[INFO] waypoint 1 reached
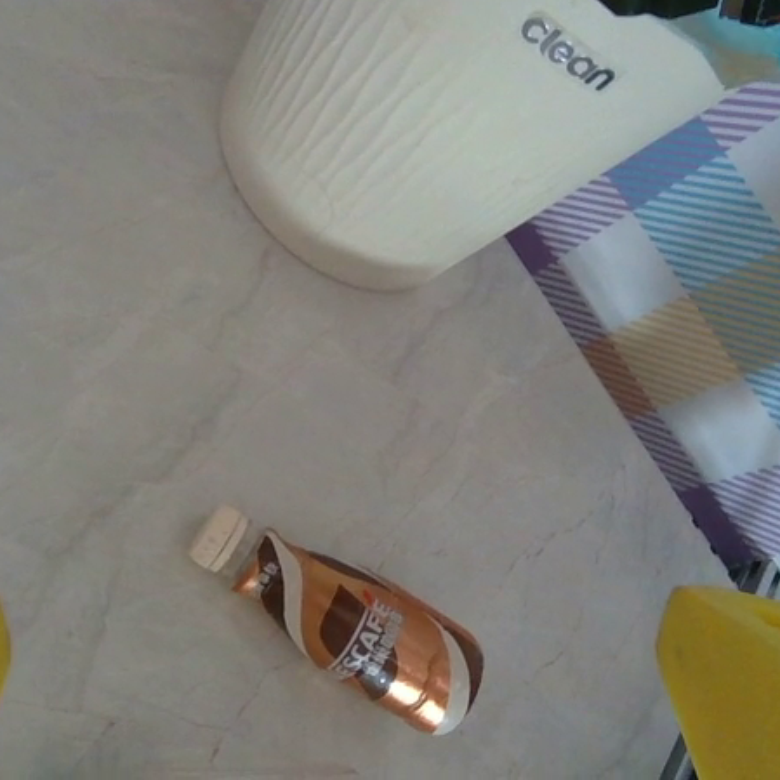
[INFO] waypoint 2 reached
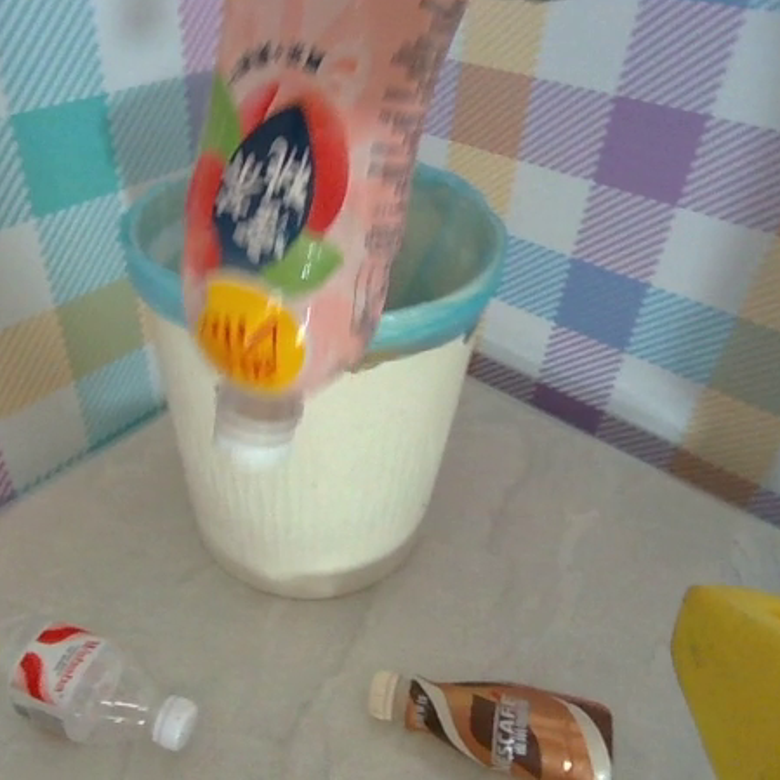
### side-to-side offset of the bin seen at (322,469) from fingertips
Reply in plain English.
Close to 0.3 cm to the left.

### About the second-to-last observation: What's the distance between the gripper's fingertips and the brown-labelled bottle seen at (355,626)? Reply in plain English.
It measures 26.2 cm.

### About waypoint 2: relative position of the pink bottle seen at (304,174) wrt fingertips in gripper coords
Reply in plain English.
Travel 0.7 cm to the left, 3.7 cm up and 12.3 cm forward.

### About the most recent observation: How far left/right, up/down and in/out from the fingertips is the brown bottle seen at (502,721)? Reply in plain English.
Roughly 11.6 cm to the right, 33.7 cm down and 23.1 cm forward.

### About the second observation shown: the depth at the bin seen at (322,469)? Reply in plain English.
I'd estimate 45.0 cm.

